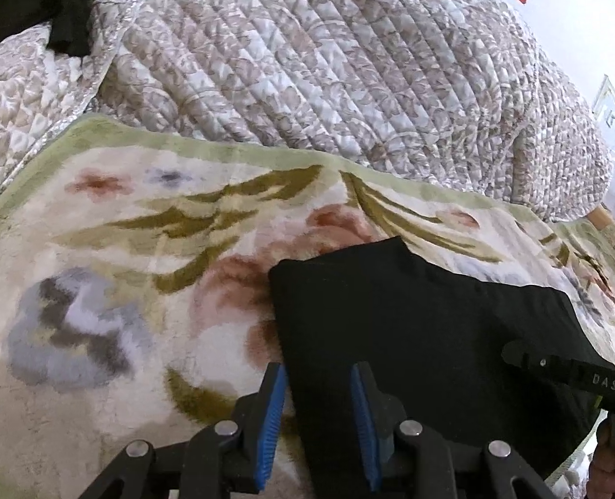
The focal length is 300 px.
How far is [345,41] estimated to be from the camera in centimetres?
40.1

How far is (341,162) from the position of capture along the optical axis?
0.42 meters

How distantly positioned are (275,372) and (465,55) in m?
0.56

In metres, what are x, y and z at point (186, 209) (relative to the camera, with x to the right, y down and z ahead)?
(-0.108, -0.038, 0.251)

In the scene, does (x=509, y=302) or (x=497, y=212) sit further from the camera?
(x=497, y=212)

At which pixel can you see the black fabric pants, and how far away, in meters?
(418, 347), 0.179 meters

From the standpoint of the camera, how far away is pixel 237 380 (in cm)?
14.6

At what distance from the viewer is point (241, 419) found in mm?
78

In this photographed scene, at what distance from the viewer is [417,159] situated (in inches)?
20.53

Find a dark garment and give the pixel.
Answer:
[70, 17]

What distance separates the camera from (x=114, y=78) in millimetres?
316

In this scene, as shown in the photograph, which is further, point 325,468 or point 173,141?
point 173,141

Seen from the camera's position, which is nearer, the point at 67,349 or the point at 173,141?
the point at 67,349

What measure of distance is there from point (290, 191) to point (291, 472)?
10.89 inches

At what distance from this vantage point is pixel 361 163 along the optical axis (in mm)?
501

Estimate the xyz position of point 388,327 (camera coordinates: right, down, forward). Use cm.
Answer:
(5.4, 5.1, 18.7)

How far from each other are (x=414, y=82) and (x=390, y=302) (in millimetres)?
424

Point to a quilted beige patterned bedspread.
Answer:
(345,56)

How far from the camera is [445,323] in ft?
0.67

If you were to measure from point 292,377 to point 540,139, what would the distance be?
753mm
